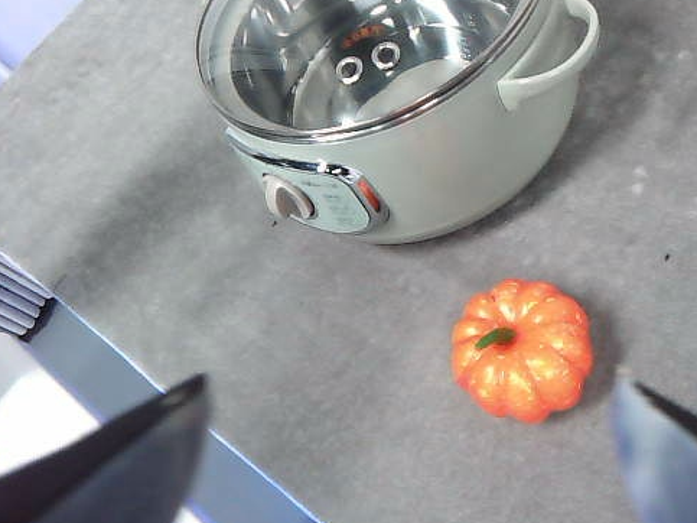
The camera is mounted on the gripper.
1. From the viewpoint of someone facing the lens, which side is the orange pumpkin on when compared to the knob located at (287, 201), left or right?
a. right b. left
b
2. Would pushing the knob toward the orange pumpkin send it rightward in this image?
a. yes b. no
a
